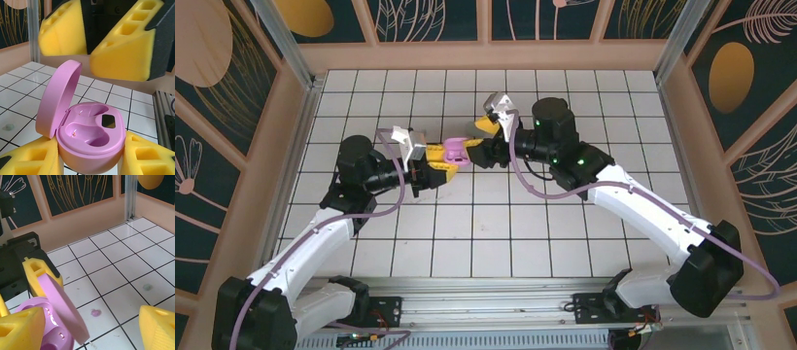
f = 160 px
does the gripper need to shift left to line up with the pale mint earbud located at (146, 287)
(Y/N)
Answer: N
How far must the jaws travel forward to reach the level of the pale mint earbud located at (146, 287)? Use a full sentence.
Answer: Depth-wise, along the approach, the pale mint earbud located at (146, 287) lies in front of the fingers by 0.307 meters.
